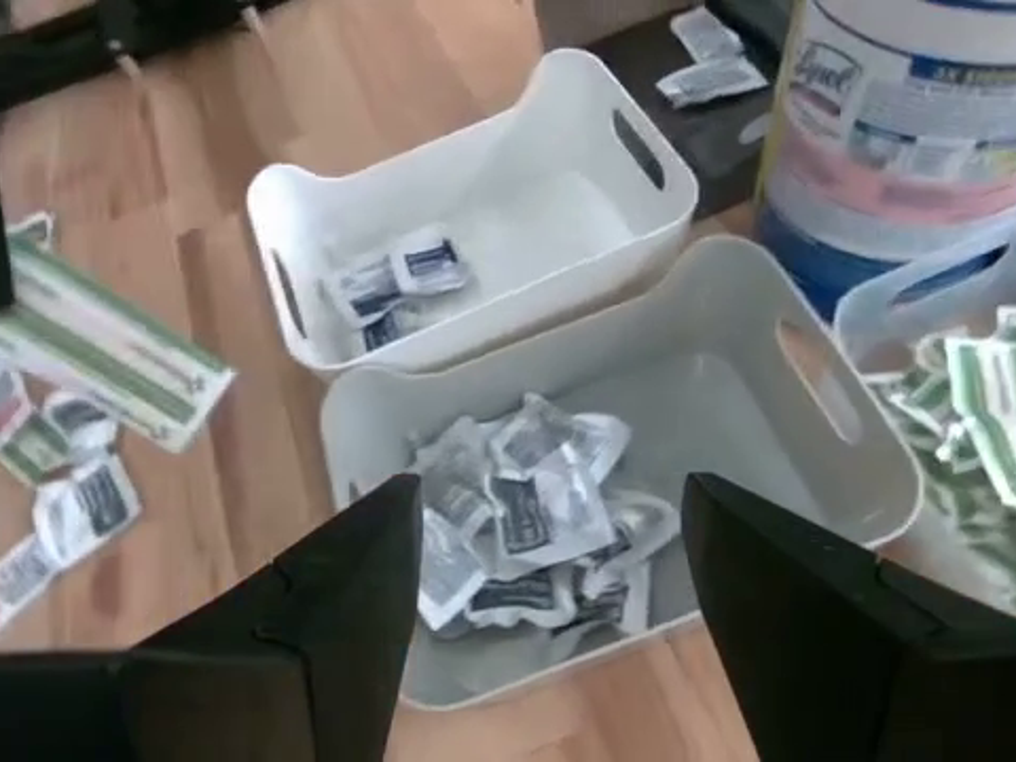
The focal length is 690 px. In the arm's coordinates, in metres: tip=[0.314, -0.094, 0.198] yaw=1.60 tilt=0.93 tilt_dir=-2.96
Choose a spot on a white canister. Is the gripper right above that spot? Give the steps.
White canister: pixel (951, 106)
Where the gripper would land: (614, 654)
Error right in the picture ≈ 0.123 m
Error up in the picture ≈ 0.146 m
Picture right, in the arm's axes = (cos(yaw), sin(yaw)) = (cos(1.60), sin(1.60)) = (-0.029, 1.000)
Picture up, in the arm's axes = (-sin(yaw), cos(yaw)) = (-1.000, -0.029)
Move = error right × picture right + error up × picture up = 0.123 × (-0.029, 1.000) + 0.146 × (-1.000, -0.029) = (-0.150, 0.119) m
Goal = tip + move = (0.314, -0.094) + (-0.150, 0.119) = (0.164, 0.025) m
Distance to move = √((-0.150)² + 0.119²) = 0.191 m
Lined up (within 0.02 m)? 0.191 ≥ 0.02, so no
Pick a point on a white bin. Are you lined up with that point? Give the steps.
White bin: pixel (466, 212)
Where the gripper would land: (614, 654)
Error right in the picture ≈ -0.069 m
Error up in the picture ≈ 0.262 m
Picture right, in the arm's axes = (cos(yaw), sin(yaw)) = (cos(1.60), sin(1.60)) = (-0.029, 1.000)
Picture up, in the arm's axes = (-sin(yaw), cos(yaw)) = (-1.000, -0.029)
Move = error right × picture right + error up × picture up = -0.069 × (-0.029, 1.000) + 0.262 × (-1.000, -0.029) = (-0.260, -0.077) m
Goal = tip + move = (0.314, -0.094) + (-0.260, -0.077) = (0.054, -0.171) m
Distance to move = √((-0.260)² + (-0.077)²) = 0.271 m
Lined up (within 0.02 m)? 0.271 ≥ 0.02, so no
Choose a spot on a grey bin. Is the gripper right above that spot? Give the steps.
Grey bin: pixel (612, 487)
Where the gripper would land: (614, 654)
Error right in the picture ≈ 0.002 m
Error up in the picture ≈ 0.080 m
Picture right, in the arm's axes = (cos(yaw), sin(yaw)) = (cos(1.60), sin(1.60)) = (-0.029, 1.000)
Picture up, in the arm's axes = (-sin(yaw), cos(yaw)) = (-1.000, -0.029)
Move = error right × picture right + error up × picture up = 0.002 × (-0.029, 1.000) + 0.080 × (-1.000, -0.029) = (-0.080, 0.000) m
Goal = tip + move = (0.314, -0.094) + (-0.080, 0.000) = (0.234, -0.094) m
Distance to move = √((-0.080)² + 0.000²) = 0.080 m
Lined up (within 0.02 m)? 0.080 ≥ 0.02, so no
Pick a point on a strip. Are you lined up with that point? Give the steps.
Strip: pixel (106, 341)
Where the gripper would land: (614, 654)
Error right in the picture ≈ -0.151 m
Error up in the picture ≈ 0.084 m
Picture right, in the arm's axes = (cos(yaw), sin(yaw)) = (cos(1.60), sin(1.60)) = (-0.029, 1.000)
Picture up, in the arm's axes = (-sin(yaw), cos(yaw)) = (-1.000, -0.029)
Move = error right × picture right + error up × picture up = -0.151 × (-0.029, 1.000) + 0.084 × (-1.000, -0.029) = (-0.080, -0.153) m
Goal = tip + move = (0.314, -0.094) + (-0.080, -0.153) = (0.234, -0.247) m
Distance to move = √((-0.080)² + (-0.153)²) = 0.173 m
Lined up (within 0.02 m)? 0.173 ≥ 0.02, so no
